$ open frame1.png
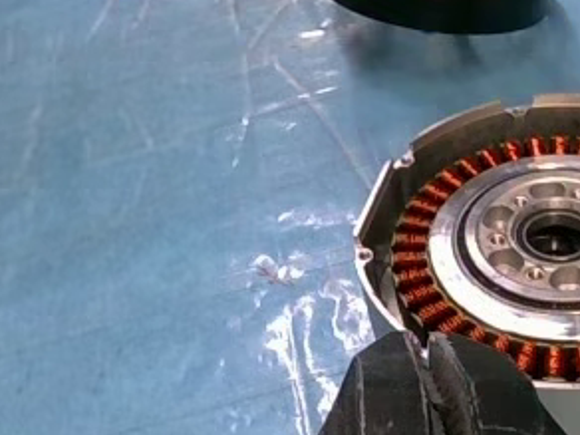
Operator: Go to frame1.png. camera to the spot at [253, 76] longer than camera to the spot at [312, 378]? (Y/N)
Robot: Y.
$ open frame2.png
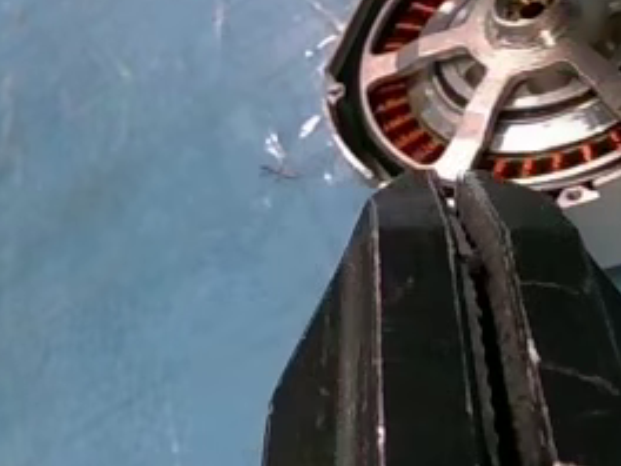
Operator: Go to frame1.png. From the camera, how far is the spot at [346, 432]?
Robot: 7.5 centimeters.
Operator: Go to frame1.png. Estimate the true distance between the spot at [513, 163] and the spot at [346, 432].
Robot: 13.4 centimeters.
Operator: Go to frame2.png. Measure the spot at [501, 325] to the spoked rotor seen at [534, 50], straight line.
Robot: 11.1 centimeters.
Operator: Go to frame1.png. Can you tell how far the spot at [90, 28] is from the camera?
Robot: 35.2 centimeters.
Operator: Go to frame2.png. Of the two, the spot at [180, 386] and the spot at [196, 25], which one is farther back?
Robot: The spot at [196, 25].
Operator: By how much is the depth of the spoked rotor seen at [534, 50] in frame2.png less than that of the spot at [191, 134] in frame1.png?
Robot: 10.6 centimeters.
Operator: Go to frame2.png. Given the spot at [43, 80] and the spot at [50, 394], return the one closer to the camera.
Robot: The spot at [50, 394].
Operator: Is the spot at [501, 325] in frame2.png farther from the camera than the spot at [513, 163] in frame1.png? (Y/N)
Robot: N.
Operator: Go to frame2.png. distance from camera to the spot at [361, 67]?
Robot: 19.1 centimeters.
